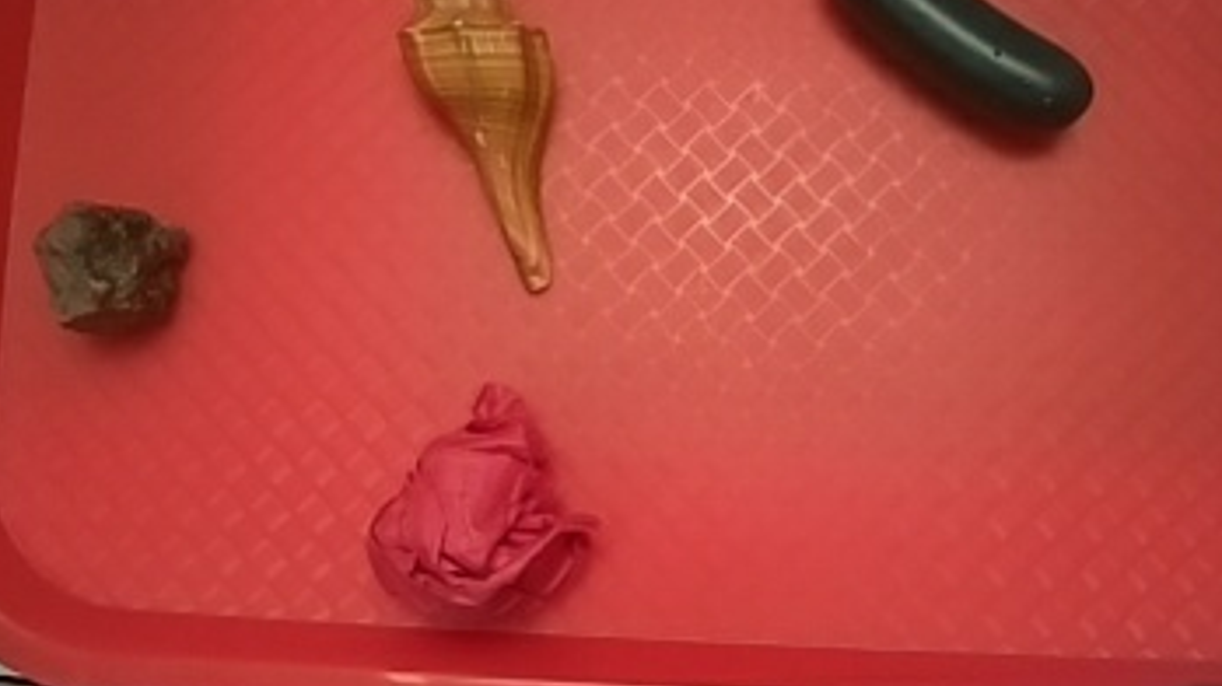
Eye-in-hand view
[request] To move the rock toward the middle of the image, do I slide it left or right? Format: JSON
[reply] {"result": "right"}
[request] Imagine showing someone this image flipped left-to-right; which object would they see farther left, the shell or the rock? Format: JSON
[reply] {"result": "the shell"}
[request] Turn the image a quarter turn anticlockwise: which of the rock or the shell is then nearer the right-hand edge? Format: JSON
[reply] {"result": "the rock"}
